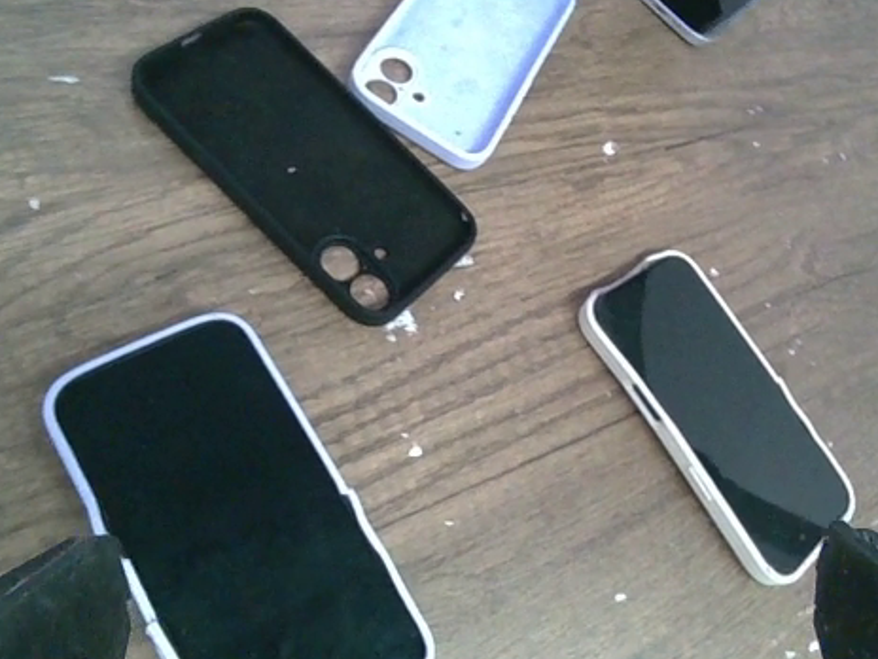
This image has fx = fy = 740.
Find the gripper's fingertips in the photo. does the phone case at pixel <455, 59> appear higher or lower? higher
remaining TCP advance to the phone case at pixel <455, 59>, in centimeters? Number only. 32.5
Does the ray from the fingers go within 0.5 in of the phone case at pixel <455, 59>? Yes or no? no
